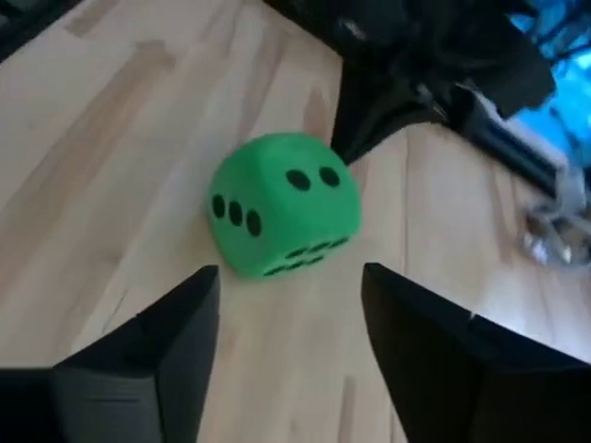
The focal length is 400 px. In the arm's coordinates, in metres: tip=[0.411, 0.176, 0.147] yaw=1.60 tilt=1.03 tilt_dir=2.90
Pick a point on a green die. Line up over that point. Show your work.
Green die: pixel (283, 192)
Where the gripper would land: (168, 397)
Offset right in the image ~ 0.036 m
Offset up in the image ~ 0.102 m
Image right, in the arm's axes = (cos(yaw), sin(yaw)) = (cos(1.60), sin(1.60)) = (-0.029, 1.000)
Image up, in the arm's axes = (-sin(yaw), cos(yaw)) = (-1.000, -0.029)
Move = offset right * image right + offset up * image up = 0.036 * (-0.029, 1.000) + 0.102 * (-1.000, -0.029) = (-0.103, 0.033) m
Goal = tip + move = (0.411, 0.176) + (-0.103, 0.033) = (0.308, 0.209) m
Length of the move = sqrt((-0.103)**2 + 0.033**2) = 0.108 m
Lined up before moving (within 0.02 m)? 0.108 >= 0.02, so no
